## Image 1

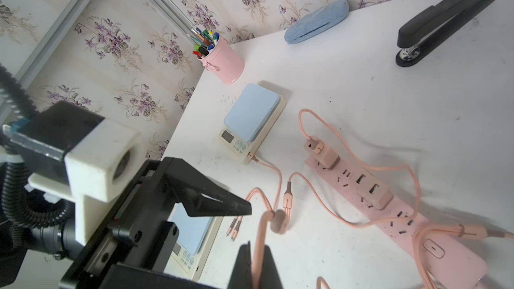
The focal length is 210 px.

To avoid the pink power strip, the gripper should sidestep left.
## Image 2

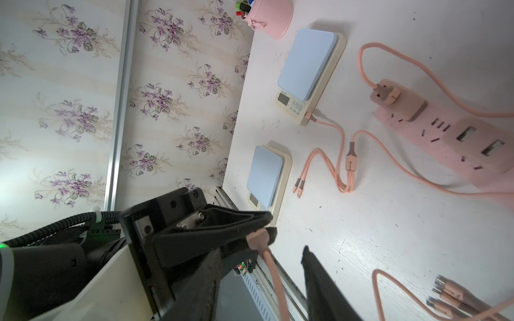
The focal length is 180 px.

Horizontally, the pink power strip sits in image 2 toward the right.
